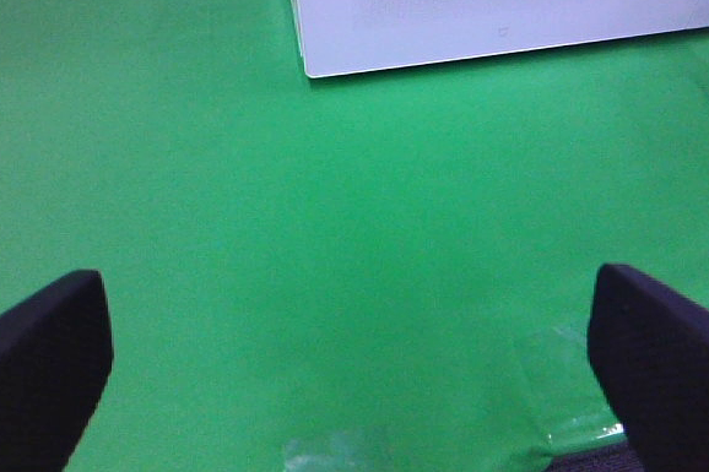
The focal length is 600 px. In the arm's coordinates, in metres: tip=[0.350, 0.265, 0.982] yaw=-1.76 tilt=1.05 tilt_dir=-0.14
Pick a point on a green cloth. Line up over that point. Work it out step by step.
Green cloth: at (367, 253)
Where the gripper would land: below the image
Error right in the image: about -0.003 m
Error up in the image: about 0.162 m
Image right, in the arm's axes = (cos(yaw), sin(yaw)) = (cos(-1.76), sin(-1.76)) = (-0.188, -0.982)
Image up, in the arm's axes = (-sin(yaw), cos(yaw)) = (0.982, -0.188)
Move = error right * image right + error up * image up = -0.003 * (-0.188, -0.982) + 0.162 * (0.982, -0.188) = (0.160, -0.028) m
Goal = tip + move = (0.350, 0.265) + (0.160, -0.028) = (0.510, 0.237) m
Distance to move = sqrt(0.160^2 + (-0.028)^2) = 0.162 m
Lined up to begin with (within 0.02 m)? 0.162 >= 0.02, so no
